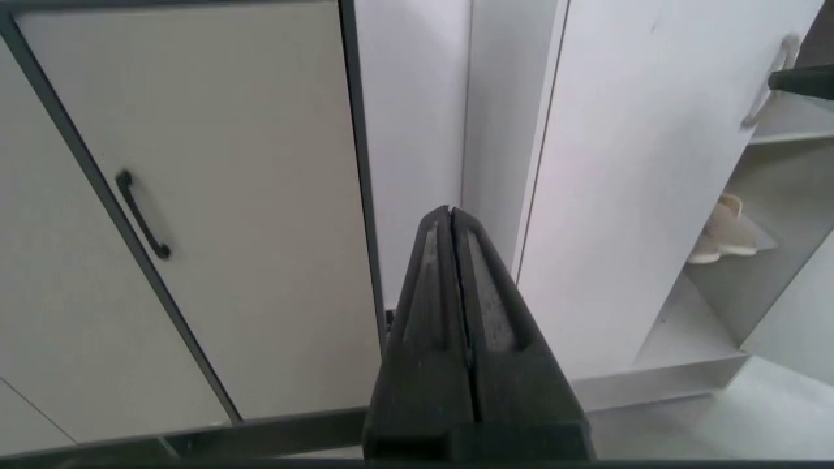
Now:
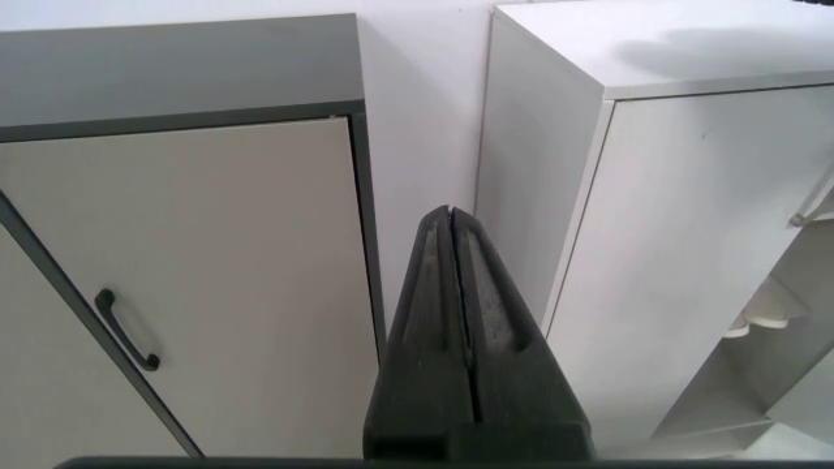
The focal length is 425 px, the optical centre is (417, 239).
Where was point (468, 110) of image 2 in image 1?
[456, 47]
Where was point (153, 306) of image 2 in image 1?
[166, 190]
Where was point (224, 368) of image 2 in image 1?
[229, 263]
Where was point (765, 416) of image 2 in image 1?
[740, 349]
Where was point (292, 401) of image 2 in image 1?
[292, 306]
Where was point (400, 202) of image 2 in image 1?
[393, 142]
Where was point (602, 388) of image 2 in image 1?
[583, 306]
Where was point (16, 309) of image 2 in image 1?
[44, 186]
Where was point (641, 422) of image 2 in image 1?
[622, 349]
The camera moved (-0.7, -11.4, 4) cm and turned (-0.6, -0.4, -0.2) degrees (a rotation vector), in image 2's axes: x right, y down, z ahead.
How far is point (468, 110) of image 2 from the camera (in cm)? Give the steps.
Same point in image 1: (456, 47)
Lens distortion: small
With the camera's turn undone = (456, 47) rotated by (0.6, 0.4, 0.2) degrees = (460, 42)
Parallax in y = 42 - 110 = -68 px
Pixels from centre = 42 - 239 = -197 px
Depth = (focal length × move down - pixels from centre × move ahead) / parallax = (425 × (-11.4) - (-197) × 4) / (-68) = (-4845 - (-788)) / (-68) = -4057 / (-68) = 59.7 cm
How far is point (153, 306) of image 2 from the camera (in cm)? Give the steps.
Same point in image 1: (166, 190)
Lens distortion: small
With the camera's turn undone = (166, 190) rotated by (0.6, 0.4, 0.2) degrees = (170, 185)
Parallax in y = 185 - 306 = -121 px
Pixels from centre = 185 - 239 = -54 px
Depth = (focal length × move down - pixels from centre × move ahead) / parallax = (425 × (-11.4) - (-54) × 4) / (-121) = (-4845 - (-216)) / (-121) = -4629 / (-121) = 38.3 cm
